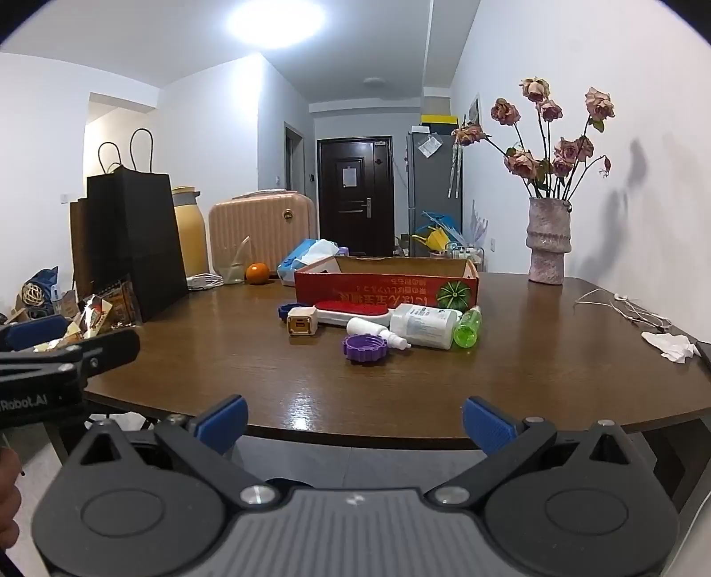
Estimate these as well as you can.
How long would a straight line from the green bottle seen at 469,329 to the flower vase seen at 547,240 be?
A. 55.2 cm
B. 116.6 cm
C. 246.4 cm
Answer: A. 55.2 cm
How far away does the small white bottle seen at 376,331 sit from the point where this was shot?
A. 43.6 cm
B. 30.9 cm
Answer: A. 43.6 cm
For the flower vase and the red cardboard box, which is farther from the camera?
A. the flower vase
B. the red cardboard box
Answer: A. the flower vase
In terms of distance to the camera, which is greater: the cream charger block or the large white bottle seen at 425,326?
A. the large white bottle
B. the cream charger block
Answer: B. the cream charger block
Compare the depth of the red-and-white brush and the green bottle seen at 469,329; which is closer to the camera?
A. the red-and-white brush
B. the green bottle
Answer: B. the green bottle
